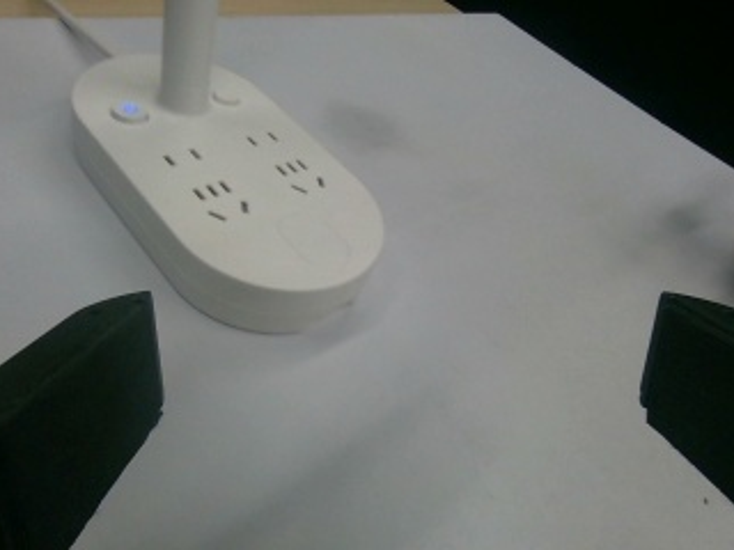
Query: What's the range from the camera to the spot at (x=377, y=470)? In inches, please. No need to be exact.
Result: around 7 in
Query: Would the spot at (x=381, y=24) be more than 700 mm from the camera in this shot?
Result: nope
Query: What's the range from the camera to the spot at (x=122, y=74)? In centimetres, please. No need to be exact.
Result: around 25 cm
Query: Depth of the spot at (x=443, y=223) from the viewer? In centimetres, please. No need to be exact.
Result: around 30 cm
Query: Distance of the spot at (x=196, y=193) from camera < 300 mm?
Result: yep
